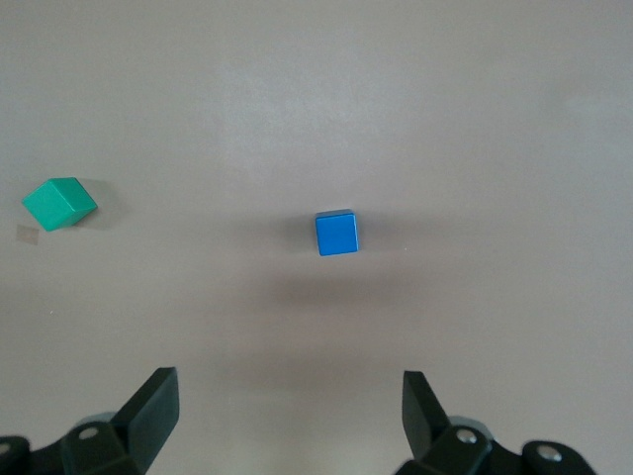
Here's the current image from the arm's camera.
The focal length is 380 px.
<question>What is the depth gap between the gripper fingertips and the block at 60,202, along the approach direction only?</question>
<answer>12.5 inches</answer>
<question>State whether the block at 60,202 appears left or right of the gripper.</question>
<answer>left</answer>
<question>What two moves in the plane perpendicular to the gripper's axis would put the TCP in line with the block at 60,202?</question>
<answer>left: 12.0 inches / up: 2.7 inches</answer>
